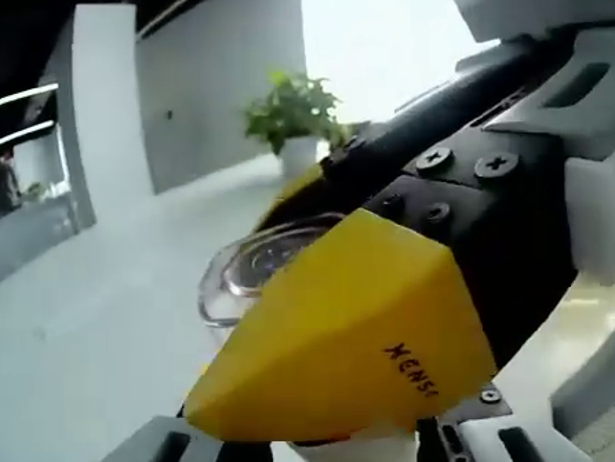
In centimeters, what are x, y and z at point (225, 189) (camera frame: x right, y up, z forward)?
(-27.7, 13.8, 95.2)

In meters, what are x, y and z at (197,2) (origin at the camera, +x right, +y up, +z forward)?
(-1.171, 2.274, 2.118)

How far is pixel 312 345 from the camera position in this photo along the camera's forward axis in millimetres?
41

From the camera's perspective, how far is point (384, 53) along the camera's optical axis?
1839 mm

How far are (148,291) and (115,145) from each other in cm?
246.1

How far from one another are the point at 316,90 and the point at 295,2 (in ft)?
5.807

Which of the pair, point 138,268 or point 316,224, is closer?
point 316,224

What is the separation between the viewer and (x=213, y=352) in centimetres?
26.1

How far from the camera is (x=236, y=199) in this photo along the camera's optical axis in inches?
31.40

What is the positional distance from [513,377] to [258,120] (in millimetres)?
933

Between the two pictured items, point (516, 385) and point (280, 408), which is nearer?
point (280, 408)

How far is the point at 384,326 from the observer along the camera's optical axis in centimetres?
3.8

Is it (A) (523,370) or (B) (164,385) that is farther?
(B) (164,385)

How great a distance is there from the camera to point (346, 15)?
5.933ft

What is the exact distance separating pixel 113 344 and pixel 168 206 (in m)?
0.663

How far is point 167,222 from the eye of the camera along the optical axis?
27.34 inches

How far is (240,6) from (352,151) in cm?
287.9

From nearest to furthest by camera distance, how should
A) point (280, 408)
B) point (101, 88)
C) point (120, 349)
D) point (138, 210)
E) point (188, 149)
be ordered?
point (280, 408) → point (120, 349) → point (138, 210) → point (101, 88) → point (188, 149)

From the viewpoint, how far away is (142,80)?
267.4 cm

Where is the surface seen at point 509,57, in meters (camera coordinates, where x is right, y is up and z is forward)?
(0.064, 0.057, 0.066)

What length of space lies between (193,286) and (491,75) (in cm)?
40.5

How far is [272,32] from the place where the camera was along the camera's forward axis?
2068mm

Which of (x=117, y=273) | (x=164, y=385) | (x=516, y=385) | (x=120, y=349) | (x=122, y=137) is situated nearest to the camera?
(x=516, y=385)
